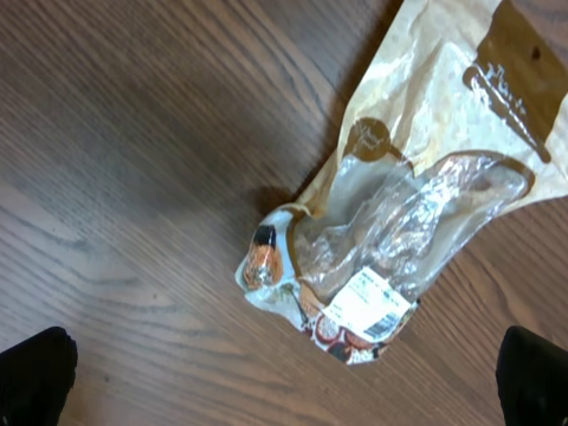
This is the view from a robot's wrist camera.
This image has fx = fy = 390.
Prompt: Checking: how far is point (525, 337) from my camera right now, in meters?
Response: 0.076

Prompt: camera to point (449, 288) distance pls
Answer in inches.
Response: 10.5

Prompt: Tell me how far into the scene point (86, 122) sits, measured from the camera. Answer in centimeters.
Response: 20.0

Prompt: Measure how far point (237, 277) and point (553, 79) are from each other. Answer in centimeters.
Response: 21.4

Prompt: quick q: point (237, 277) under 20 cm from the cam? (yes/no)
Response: No

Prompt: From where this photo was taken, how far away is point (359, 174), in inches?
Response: 8.2

